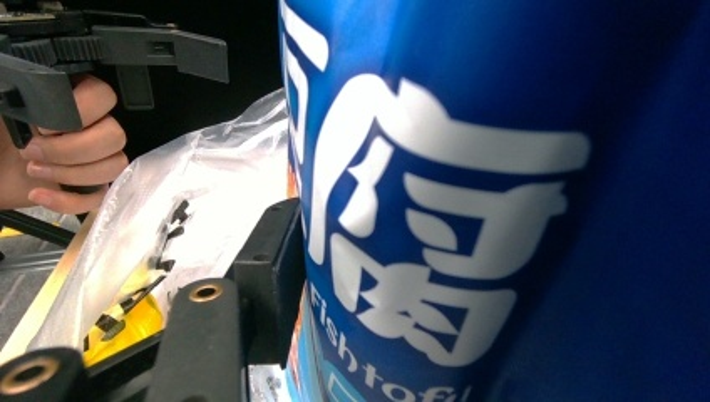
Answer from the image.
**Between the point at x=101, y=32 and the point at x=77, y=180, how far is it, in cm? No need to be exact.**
9 centimetres.

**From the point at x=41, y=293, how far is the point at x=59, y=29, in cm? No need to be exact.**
16 centimetres.

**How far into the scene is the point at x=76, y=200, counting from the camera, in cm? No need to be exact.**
23 centimetres.

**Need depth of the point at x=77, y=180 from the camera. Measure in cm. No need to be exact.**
22 centimetres.

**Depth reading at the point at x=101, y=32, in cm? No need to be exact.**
20 centimetres.

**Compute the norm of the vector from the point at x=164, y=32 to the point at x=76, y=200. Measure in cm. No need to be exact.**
12 centimetres.

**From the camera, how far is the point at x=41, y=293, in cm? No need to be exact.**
23 centimetres.

